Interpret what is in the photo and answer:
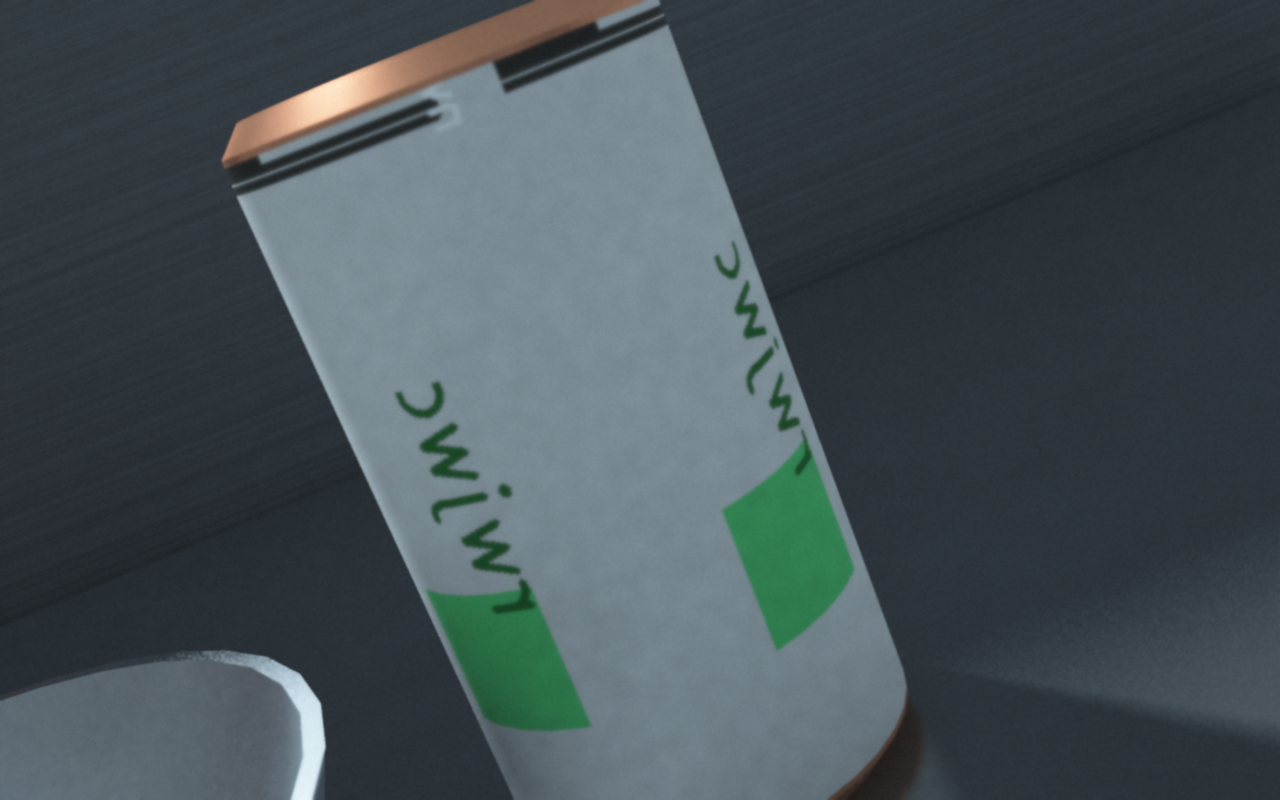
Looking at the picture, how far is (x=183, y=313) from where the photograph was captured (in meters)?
0.502

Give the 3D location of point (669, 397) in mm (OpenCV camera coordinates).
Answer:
(4, 0, 185)

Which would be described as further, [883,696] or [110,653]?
[110,653]

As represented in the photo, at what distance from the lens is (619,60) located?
0.181 metres

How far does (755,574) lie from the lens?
0.634 feet

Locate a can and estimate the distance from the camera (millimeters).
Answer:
(578, 409), 182 millimeters

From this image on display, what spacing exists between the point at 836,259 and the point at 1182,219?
0.146 meters

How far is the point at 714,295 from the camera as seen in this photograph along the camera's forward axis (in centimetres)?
19.0

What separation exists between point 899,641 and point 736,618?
6.5cm

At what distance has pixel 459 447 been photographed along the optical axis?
185 millimetres

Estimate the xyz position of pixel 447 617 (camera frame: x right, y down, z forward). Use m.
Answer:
(-0.028, 0.031, 0.203)

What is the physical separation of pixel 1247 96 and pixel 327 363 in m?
0.474

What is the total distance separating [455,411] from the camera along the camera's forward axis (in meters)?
0.183

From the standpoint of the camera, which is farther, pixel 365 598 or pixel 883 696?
pixel 365 598

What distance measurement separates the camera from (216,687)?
0.758 ft

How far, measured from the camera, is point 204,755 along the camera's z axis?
0.762 feet

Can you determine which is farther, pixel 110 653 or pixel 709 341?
pixel 110 653

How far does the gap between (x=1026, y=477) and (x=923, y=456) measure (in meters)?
0.035
